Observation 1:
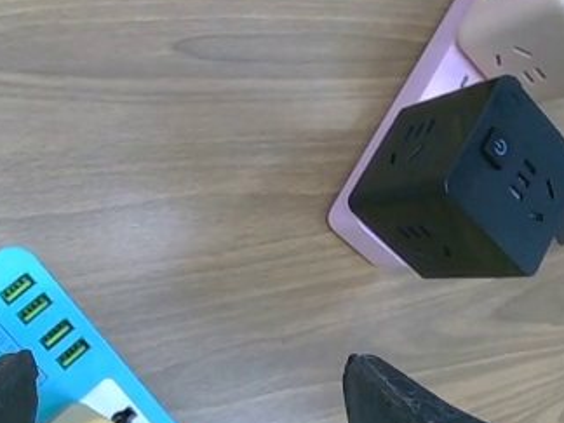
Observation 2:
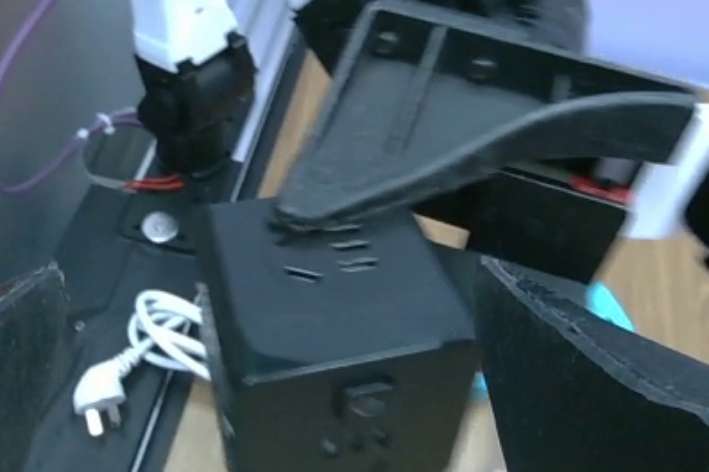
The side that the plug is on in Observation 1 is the right.
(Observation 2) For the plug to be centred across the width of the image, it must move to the right.
